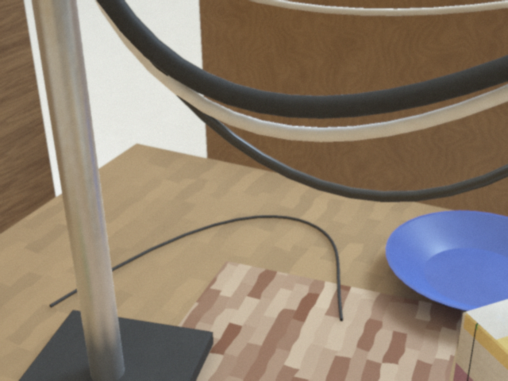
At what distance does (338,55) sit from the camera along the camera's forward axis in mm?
928

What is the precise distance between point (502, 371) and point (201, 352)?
274 millimetres

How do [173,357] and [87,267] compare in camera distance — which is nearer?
[87,267]

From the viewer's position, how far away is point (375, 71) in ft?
3.00

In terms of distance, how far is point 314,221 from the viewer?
0.73 meters

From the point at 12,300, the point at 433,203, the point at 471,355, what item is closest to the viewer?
the point at 471,355

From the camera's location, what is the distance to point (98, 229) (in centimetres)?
45.9

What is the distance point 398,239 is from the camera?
0.66m

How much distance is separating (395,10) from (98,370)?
31.1cm

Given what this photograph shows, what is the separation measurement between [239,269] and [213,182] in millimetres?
171

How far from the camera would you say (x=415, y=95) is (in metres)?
0.37

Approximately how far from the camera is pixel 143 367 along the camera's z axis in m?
0.53

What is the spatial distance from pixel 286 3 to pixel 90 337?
261mm

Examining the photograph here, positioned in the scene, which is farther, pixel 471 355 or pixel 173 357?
pixel 173 357

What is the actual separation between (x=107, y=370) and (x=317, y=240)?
0.26m

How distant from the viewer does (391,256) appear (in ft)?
2.08

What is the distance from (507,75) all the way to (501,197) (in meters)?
0.59

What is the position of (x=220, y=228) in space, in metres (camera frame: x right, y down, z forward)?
(-0.033, 0.037, 0.721)

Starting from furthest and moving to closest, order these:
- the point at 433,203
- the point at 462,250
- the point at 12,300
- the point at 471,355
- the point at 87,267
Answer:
the point at 433,203 > the point at 462,250 > the point at 12,300 > the point at 87,267 > the point at 471,355

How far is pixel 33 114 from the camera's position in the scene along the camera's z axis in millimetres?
952

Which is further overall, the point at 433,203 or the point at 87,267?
the point at 433,203

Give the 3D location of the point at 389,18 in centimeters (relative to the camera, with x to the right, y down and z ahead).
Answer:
(15.9, -20.2, 87.7)

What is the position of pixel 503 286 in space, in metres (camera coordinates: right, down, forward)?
(0.209, 0.080, 0.623)
